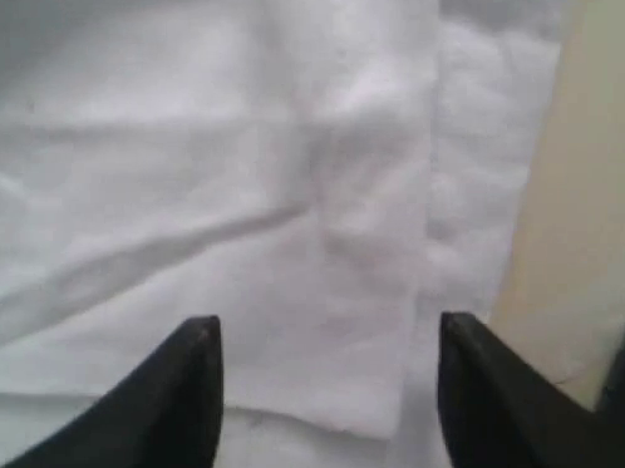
I want to know how far the spot at (148,373) is from the spot at (183,451). Give it in mm. About 13 mm
I want to know how far the spot at (119,419) is from the spot at (364,459). Give it in mm. About 109 mm
I want to know how far the spot at (502,424) is from the spot at (595,433). Give it in mm. About 12 mm
